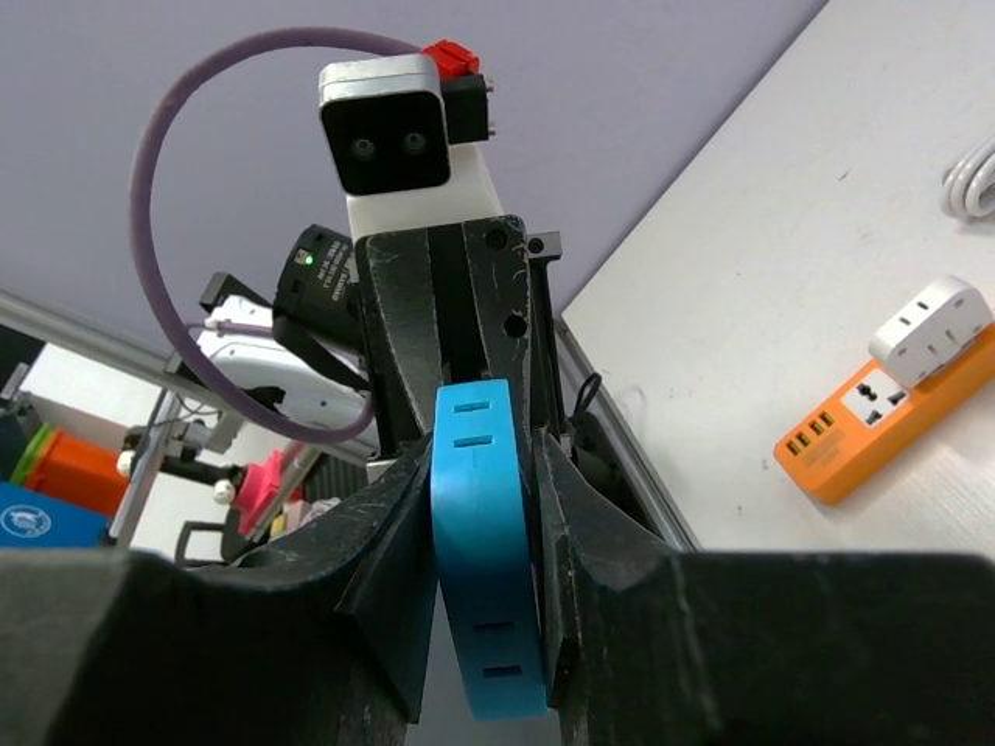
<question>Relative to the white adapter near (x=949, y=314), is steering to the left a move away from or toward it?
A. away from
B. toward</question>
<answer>A.</answer>
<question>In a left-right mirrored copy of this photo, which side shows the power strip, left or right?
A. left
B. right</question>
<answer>A.</answer>
